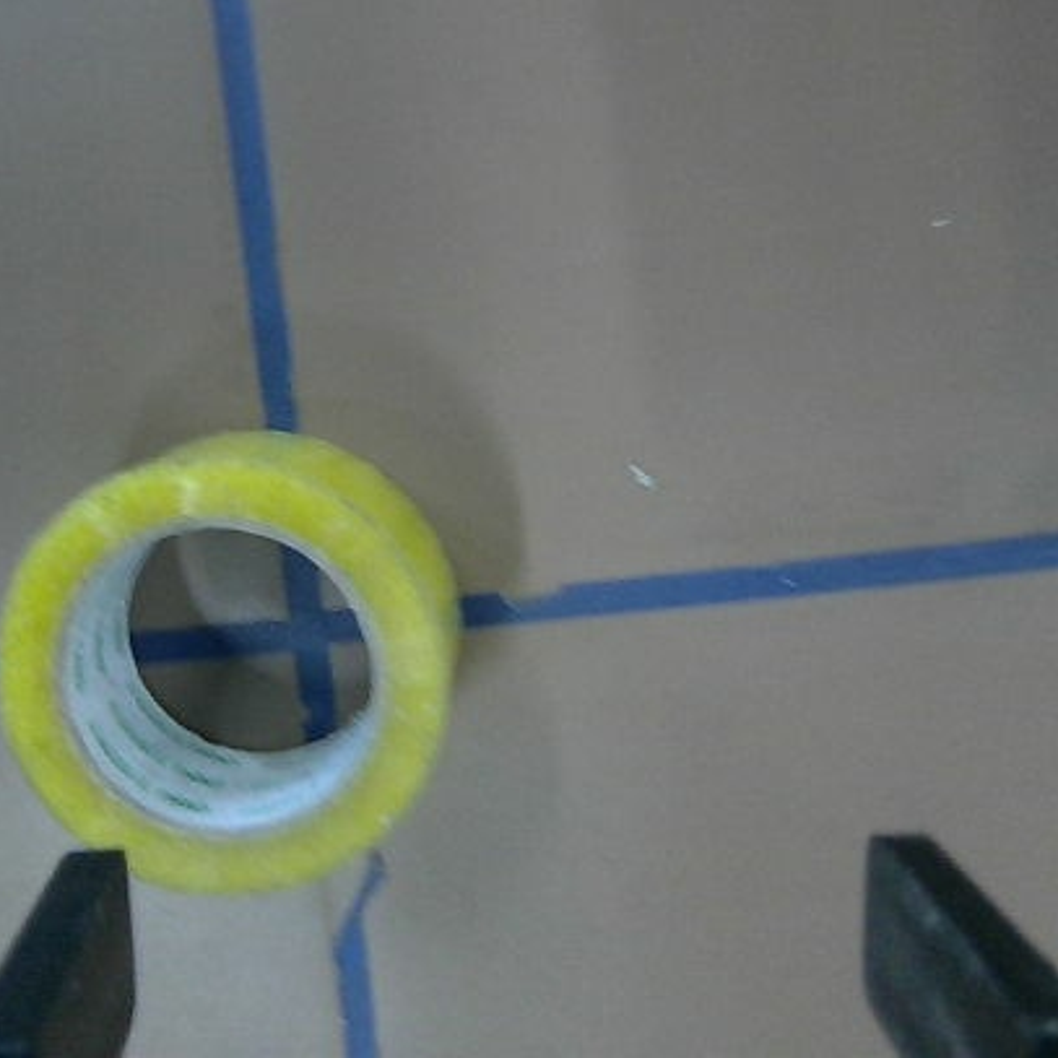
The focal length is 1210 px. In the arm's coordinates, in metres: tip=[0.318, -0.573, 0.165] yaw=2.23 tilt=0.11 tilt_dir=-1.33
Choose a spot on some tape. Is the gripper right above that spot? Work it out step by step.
Tape: at (206, 817)
Going straight down, the gripper lands at: (508, 600)
Offset right in the image ~ -0.076 m
Offset up in the image ~ -0.047 m
Image right, in the arm's axes = (cos(yaw), sin(yaw)) = (cos(2.23), sin(2.23)) = (-0.612, 0.790)
Image up, in the arm's axes = (-sin(yaw), cos(yaw)) = (-0.790, -0.612)
Move = offset right * image right + offset up * image up = -0.076 * (-0.612, 0.790) + (-0.047) * (-0.790, -0.612) = (0.084, -0.031) m
Goal = tip + move = (0.318, -0.573) + (0.084, -0.031) = (0.402, -0.604) m
Distance to move = sqrt(0.084**2 + (-0.031)**2) = 0.090 m
Lined up (within 0.02 m)? 0.090 >= 0.02, so no
